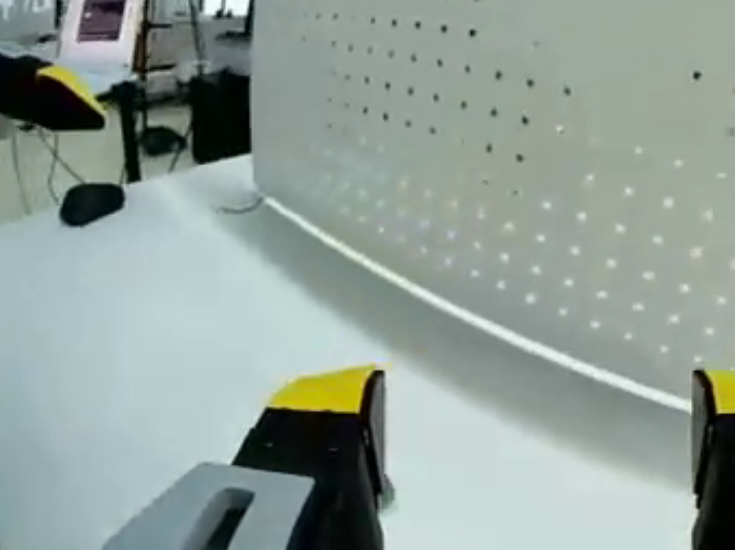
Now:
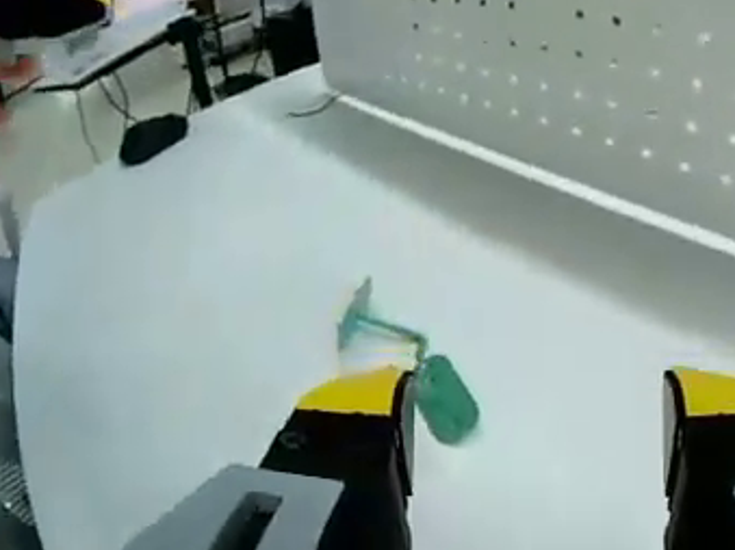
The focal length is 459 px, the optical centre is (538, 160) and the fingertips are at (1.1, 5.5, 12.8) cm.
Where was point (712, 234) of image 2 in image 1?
[590, 364]
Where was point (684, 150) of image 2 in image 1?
[596, 279]
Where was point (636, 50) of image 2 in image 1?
[543, 192]
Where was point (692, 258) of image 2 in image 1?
[571, 385]
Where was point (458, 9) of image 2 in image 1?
[388, 134]
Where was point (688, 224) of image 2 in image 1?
[570, 354]
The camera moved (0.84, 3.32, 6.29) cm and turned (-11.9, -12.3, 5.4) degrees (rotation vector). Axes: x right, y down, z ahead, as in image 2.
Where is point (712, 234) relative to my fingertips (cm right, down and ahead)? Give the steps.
In image 1: (590, 364)
Lens distortion: too large to triangulate
Depth by eye ≈ 26.8 cm
Right of the camera ≈ 10.8 cm
Down from the camera ≈ 4.6 cm
Offset = (right, down, depth) − fingertips = (10.8, 4.6, 26.8) − (1.1, 5.5, 12.8) = (9.7, -0.9, 14.0) cm
If I closed now, would that point be between the fingertips? no
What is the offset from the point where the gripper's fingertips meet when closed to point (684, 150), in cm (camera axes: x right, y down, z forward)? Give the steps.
In image 1: (596, 279)
Lens distortion: too large to triangulate
Depth by eye ≈ 25.6 cm
Right of the camera ≈ 8.4 cm
Down from the camera ≈ -0.6 cm
Offset = (right, down, depth) − fingertips = (8.4, -0.6, 25.6) − (1.1, 5.5, 12.8) = (7.3, -6.1, 12.8) cm
If I closed now, would that point be between the fingertips? no
